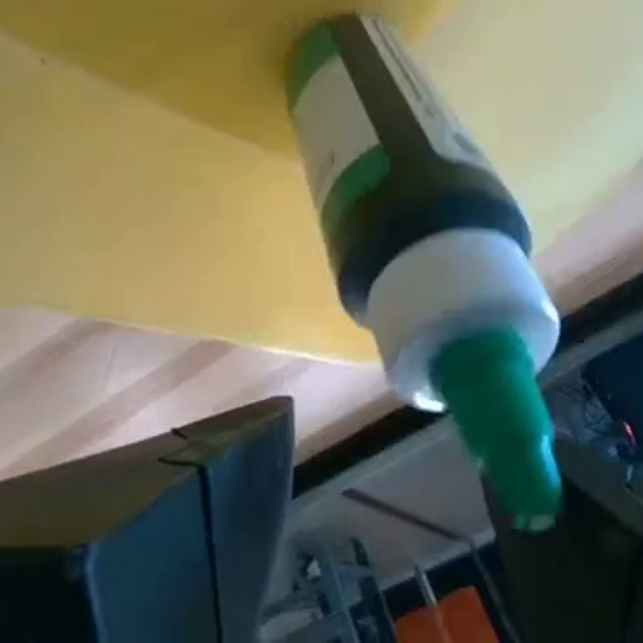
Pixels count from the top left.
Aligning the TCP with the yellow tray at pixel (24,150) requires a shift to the left.
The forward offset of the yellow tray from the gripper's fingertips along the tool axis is 5.2 cm.
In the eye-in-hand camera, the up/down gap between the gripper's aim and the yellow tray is 4.6 cm up.
